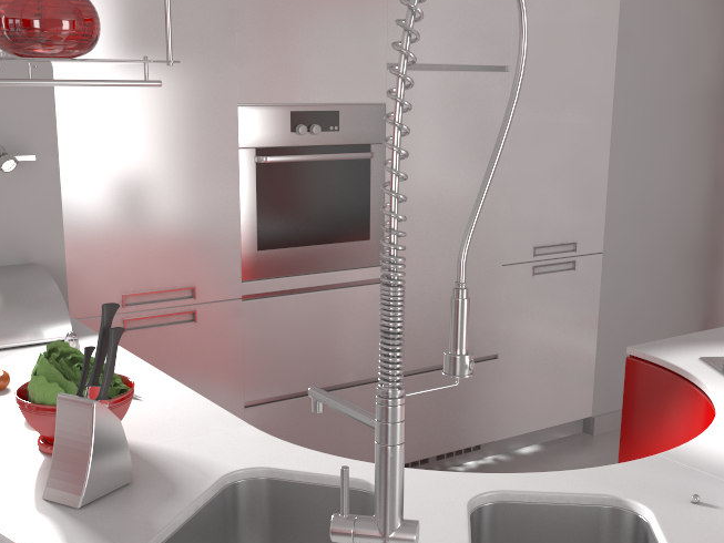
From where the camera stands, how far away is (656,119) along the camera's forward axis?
445cm

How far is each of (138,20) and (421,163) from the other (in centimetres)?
120

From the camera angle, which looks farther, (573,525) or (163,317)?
(163,317)

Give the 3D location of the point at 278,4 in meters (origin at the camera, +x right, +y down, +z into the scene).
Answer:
(-0.27, -0.88, 3.30)

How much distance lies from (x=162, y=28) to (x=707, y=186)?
111 inches

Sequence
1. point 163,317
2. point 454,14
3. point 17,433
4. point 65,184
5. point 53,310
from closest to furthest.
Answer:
point 17,433, point 53,310, point 65,184, point 163,317, point 454,14

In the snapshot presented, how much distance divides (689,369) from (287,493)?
3.96 ft

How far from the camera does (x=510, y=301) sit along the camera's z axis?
4119 mm

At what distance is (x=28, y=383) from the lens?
1978mm

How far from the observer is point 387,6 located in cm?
354

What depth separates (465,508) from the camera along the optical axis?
1.67 metres

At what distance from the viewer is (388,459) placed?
133cm

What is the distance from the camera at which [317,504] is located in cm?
183

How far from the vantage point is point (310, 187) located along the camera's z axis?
3485 millimetres

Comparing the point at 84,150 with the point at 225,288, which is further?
the point at 225,288

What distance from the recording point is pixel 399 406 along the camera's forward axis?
1.31 m

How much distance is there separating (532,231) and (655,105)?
2.88 feet

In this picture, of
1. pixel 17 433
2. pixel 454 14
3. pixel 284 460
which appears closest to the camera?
pixel 284 460

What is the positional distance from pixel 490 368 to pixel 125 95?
6.24 feet

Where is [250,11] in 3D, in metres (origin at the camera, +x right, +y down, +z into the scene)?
(-0.36, -0.84, 3.25)

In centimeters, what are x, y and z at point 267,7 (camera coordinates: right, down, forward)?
(-31, -86, 328)

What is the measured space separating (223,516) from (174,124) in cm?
167
